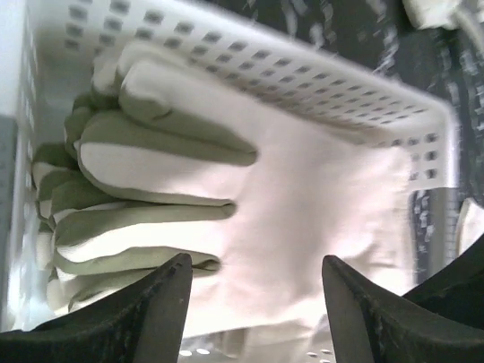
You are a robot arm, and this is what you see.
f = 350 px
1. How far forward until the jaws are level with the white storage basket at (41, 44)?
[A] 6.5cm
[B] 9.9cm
B
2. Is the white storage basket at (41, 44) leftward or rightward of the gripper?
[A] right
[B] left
B
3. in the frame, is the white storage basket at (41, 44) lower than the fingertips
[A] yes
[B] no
B
